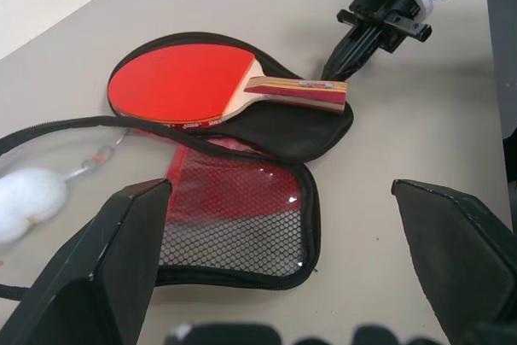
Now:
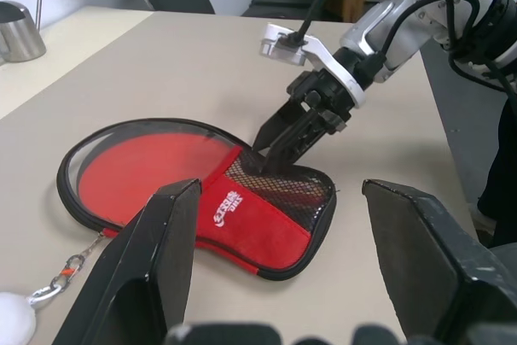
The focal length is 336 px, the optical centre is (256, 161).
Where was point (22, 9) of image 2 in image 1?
out of view
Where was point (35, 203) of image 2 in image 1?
[74, 103]
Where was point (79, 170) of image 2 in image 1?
[114, 75]
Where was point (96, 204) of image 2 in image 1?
[127, 104]
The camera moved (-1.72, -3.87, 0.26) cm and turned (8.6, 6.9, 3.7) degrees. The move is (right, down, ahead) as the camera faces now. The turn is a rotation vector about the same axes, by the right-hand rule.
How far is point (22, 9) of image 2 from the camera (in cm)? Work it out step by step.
Match in image 1: out of view, so can't triangulate
Depth ≈ 59.2 cm
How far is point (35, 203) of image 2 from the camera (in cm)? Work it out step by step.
Match in image 1: (74, 103)
Lens distortion: small
Corrected for the turn = (74, 103) rotated by (-8.6, -6.9, -3.7) degrees = (18, 165)
Disparity in y = 165 - 203 = -38 px
Pixels from centre = 165 - 161 = 4 px
Depth = (focal length × move down - pixels from centre × move ahead) / disparity = (336 × (-3.87) - 4 × 0.26) / (-38) = (-1300.32 - 1.04) / (-38) = -1301.36 / (-38) = 34.2 cm
